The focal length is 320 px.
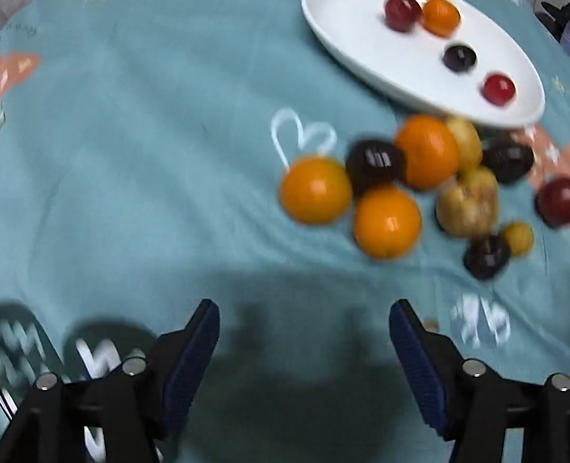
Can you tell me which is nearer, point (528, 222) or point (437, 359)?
point (437, 359)

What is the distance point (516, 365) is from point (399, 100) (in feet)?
0.660

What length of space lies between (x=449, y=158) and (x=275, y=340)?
14.1 cm

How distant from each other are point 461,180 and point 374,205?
8.1cm

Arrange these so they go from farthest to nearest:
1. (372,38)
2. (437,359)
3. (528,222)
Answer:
(372,38), (528,222), (437,359)

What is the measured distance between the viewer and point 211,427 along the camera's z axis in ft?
0.435

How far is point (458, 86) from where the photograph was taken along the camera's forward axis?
0.240 m

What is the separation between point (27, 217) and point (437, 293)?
0.262m

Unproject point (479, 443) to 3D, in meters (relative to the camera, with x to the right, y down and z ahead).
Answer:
(0.039, 0.044, 0.046)

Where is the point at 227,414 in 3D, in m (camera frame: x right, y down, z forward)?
(-0.029, 0.089, 0.137)

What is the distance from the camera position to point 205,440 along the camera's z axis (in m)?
0.129

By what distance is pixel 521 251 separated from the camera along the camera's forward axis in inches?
6.73

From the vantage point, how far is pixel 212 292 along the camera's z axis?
0.162m

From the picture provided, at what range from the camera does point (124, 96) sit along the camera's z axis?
205 mm

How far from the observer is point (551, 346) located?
157mm

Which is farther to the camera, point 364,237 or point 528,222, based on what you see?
point 528,222

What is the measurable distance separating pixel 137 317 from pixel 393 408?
0.464 ft

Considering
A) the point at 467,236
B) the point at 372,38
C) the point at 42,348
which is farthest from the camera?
the point at 372,38

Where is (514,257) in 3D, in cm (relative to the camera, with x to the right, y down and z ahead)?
(15.4, 1.9, 17.6)

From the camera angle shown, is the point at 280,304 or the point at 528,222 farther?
the point at 528,222

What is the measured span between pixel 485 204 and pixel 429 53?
0.608 ft

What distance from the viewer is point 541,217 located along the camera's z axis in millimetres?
198

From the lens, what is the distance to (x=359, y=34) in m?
0.253
